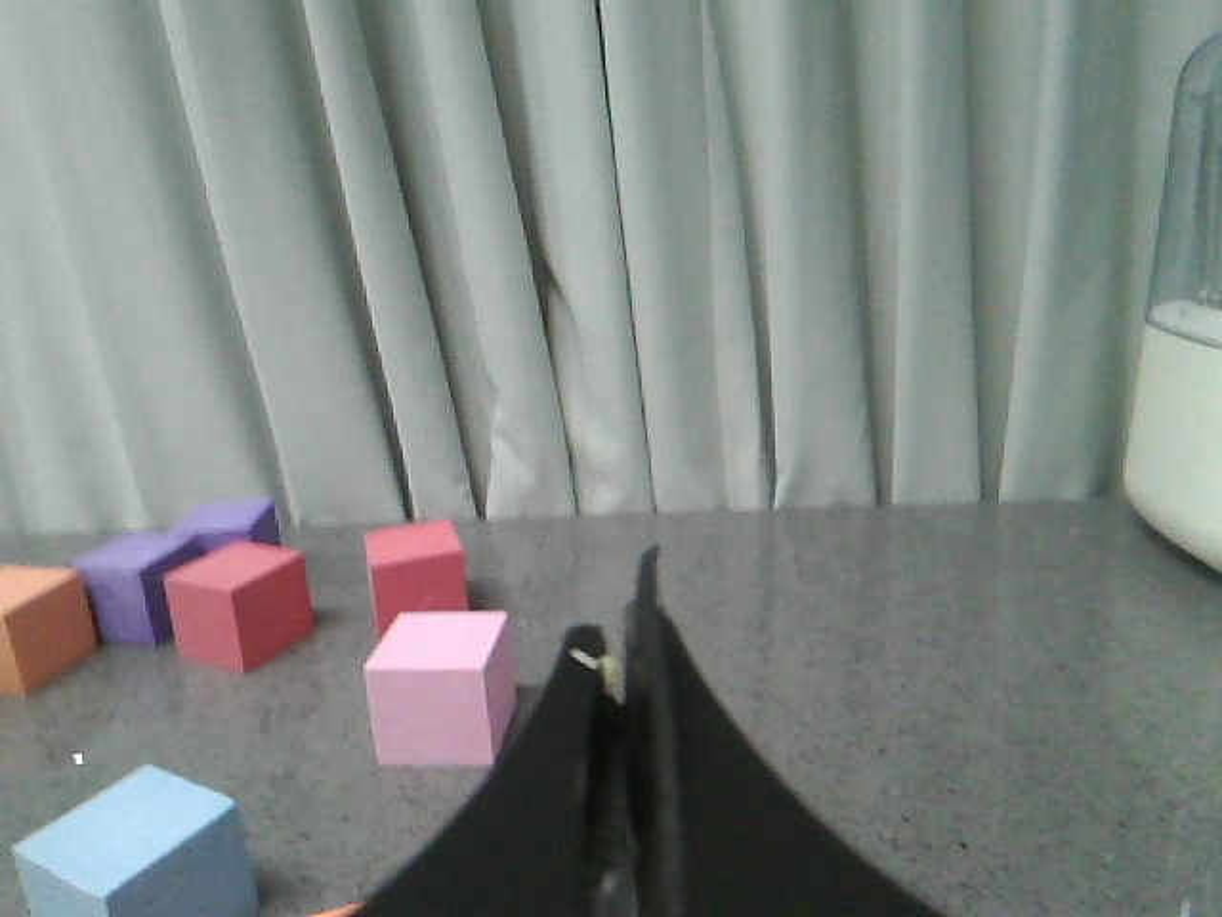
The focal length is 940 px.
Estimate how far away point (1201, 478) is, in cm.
62.0
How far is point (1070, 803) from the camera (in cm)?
44.2
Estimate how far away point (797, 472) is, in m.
0.804
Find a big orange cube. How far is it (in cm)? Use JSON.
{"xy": [48, 635], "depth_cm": 60.1}
